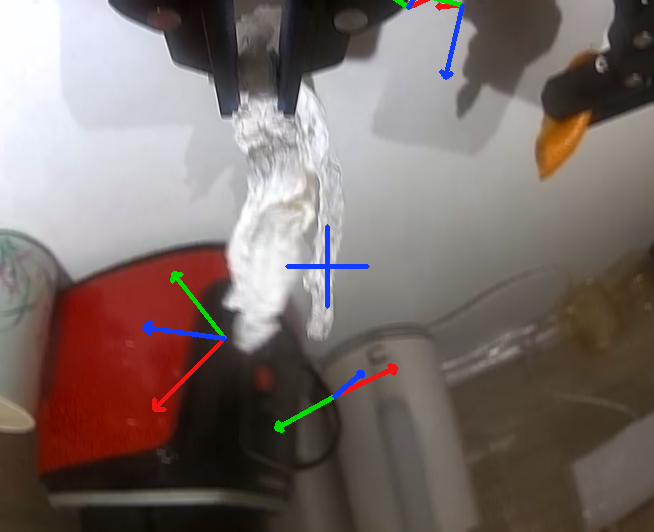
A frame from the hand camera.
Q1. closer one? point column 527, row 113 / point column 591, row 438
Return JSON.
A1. {"answer": "point column 527, row 113"}

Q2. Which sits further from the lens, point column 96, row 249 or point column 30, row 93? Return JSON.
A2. {"answer": "point column 96, row 249"}

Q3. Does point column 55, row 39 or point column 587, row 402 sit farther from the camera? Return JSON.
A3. {"answer": "point column 587, row 402"}

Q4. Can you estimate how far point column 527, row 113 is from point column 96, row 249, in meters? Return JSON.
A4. {"answer_m": 0.354}

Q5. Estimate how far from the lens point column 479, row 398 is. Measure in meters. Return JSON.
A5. {"answer_m": 0.582}

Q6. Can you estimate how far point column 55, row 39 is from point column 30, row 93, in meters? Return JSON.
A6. {"answer_m": 0.040}

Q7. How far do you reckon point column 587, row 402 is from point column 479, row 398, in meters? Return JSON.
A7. {"answer_m": 0.166}

